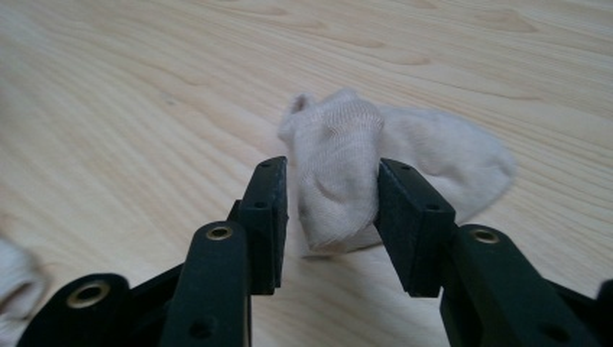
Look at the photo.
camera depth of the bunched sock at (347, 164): 10.7 cm
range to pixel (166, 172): 17.2 cm
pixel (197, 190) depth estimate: 16.4 cm
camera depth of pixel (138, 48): 23.7 cm
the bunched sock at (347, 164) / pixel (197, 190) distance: 9.2 cm
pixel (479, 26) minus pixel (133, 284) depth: 7.1 cm
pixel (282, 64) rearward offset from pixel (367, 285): 8.0 cm
